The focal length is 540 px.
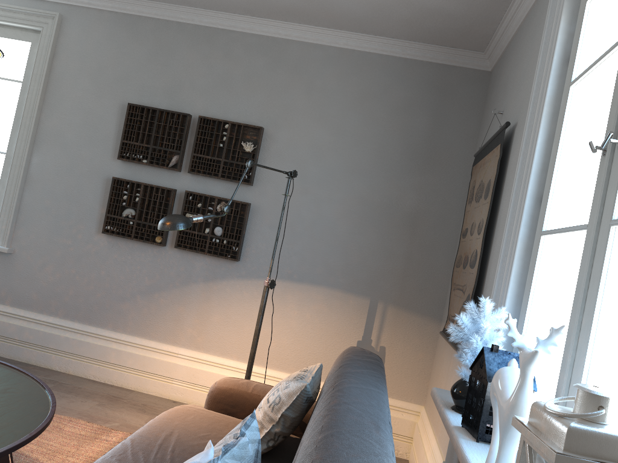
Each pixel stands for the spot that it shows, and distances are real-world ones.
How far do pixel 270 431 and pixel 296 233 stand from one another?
190 cm

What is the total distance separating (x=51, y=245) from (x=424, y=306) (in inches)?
107

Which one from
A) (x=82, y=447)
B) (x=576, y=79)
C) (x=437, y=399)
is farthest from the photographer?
(x=82, y=447)

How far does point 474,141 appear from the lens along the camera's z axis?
361 cm

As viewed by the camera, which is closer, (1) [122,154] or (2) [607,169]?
(2) [607,169]

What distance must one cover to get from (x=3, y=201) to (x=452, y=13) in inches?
133

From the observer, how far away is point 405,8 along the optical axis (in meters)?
3.18

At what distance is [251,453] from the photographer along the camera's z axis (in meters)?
1.40

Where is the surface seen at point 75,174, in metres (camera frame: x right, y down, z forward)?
(-1.72, -0.39, 3.93)

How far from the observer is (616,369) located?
120cm

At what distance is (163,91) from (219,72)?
0.44 metres

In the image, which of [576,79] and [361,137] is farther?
[361,137]

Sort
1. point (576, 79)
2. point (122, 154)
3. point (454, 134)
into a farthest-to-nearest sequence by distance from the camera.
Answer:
point (122, 154) → point (454, 134) → point (576, 79)

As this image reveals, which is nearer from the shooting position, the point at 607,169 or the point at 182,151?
the point at 607,169

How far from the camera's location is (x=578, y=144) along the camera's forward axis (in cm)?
175

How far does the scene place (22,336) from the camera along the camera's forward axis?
3866 mm

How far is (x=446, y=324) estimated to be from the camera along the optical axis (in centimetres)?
319

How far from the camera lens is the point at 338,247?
368 cm

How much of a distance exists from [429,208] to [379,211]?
0.34 metres

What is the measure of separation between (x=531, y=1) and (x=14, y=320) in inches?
154

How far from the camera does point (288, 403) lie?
1937 millimetres

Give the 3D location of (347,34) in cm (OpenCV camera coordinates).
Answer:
(26, -134, 369)

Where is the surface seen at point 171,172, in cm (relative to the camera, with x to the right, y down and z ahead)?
(-99, -40, 385)
